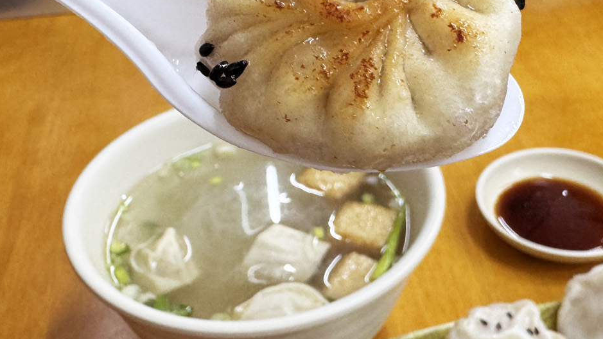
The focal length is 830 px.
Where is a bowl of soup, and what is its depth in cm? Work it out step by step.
Position in the image: (244, 252)
Endpoints: (63, 226), (406, 275)
Size in the image = sqrt((406 - 63)^2 + (275 - 226)^2) = 346 px
True size ≈ 12.5 cm
Distance from the camera = focal length * true size / size in the image = 830 * 12.5 / 346 = 30.0 cm
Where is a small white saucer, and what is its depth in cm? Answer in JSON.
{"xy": [574, 173], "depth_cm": 37.2}
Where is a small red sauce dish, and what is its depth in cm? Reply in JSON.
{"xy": [564, 203], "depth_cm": 36.1}
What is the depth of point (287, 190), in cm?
33.9
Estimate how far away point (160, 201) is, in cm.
31.0
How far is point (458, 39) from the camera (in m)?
0.244
